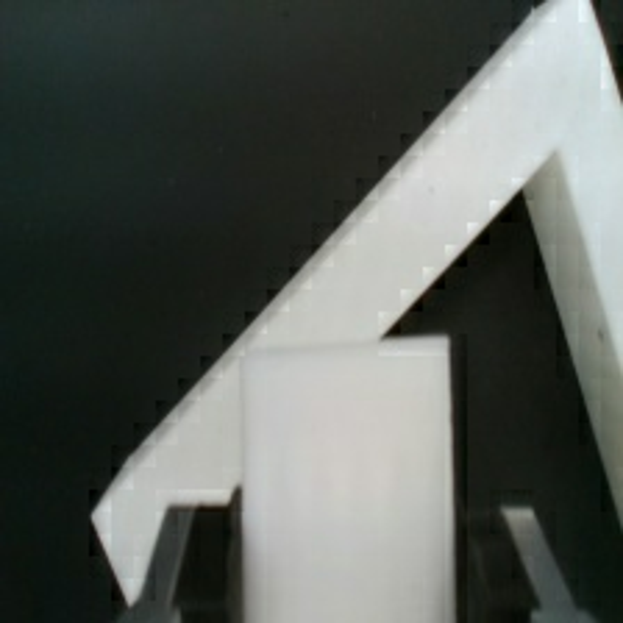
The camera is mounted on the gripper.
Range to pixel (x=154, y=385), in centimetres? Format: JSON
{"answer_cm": 16.4}

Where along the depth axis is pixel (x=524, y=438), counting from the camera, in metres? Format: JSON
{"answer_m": 0.169}

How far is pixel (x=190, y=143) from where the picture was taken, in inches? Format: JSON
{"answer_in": 6.2}

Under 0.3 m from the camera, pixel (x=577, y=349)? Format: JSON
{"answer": true}

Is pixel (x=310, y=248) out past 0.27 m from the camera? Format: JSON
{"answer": false}

